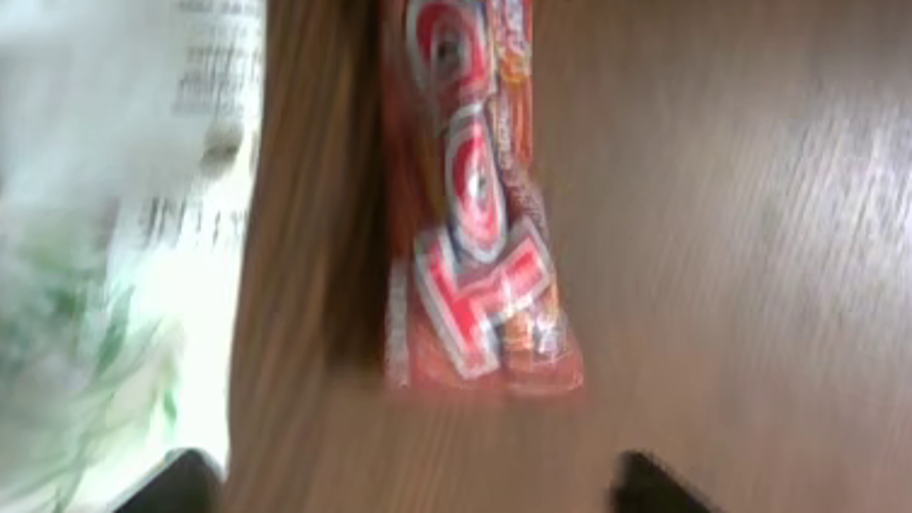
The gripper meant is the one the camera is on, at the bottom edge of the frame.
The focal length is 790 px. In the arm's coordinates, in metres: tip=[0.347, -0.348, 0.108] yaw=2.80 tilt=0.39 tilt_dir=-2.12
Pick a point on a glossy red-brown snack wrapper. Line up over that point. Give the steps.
Glossy red-brown snack wrapper: pixel (477, 339)
Where the gripper would land: (374, 314)
Error right in the image: about 0.022 m
Error up in the image: about -0.001 m
Image right, in the arm's axes = (cos(yaw), sin(yaw)) = (cos(2.80), sin(2.80)) = (-0.942, 0.335)
Image up, in the arm's axes = (-sin(yaw), cos(yaw)) = (-0.335, -0.942)
Move = error right * image right + error up * image up = 0.022 * (-0.942, 0.335) + (-0.001) * (-0.335, -0.942) = (-0.020, 0.008) m
Target = tip + move = (0.347, -0.348) + (-0.020, 0.008) = (0.327, -0.340) m
Length of the move = sqrt((-0.020)^2 + 0.008^2) = 0.022 m
Lined up already (within 0.02 m)? 0.022 >= 0.02, so no
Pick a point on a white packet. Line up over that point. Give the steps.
White packet: pixel (122, 27)
Where the gripper would land: (374, 314)
Error right in the image: about -0.054 m
Error up in the image: about 0.067 m
Image right, in the arm's axes = (cos(yaw), sin(yaw)) = (cos(2.80), sin(2.80)) = (-0.942, 0.335)
Image up, in the arm's axes = (-sin(yaw), cos(yaw)) = (-0.335, -0.942)
Move = error right * image right + error up * image up = -0.054 * (-0.942, 0.335) + 0.067 * (-0.335, -0.942) = (0.028, -0.081) m
Target = tip + move = (0.347, -0.348) + (0.028, -0.081) = (0.375, -0.429) m
Length of the move = sqrt(0.028^2 + (-0.081)^2) = 0.086 m
Lined up already (within 0.02 m)? 0.086 >= 0.02, so no
